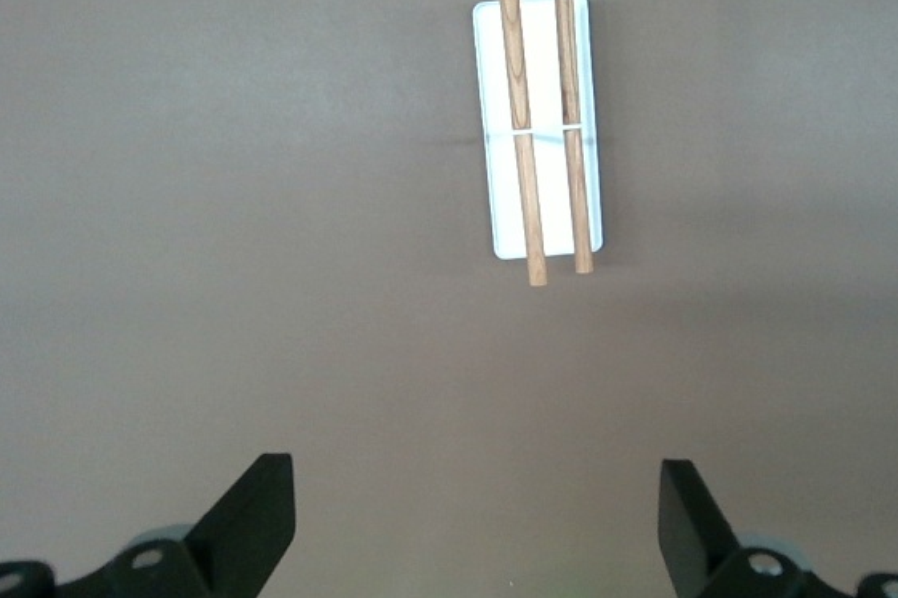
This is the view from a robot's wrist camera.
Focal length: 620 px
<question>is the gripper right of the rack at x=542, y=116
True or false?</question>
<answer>False</answer>
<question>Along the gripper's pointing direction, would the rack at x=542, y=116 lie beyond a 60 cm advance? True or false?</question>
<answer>False</answer>
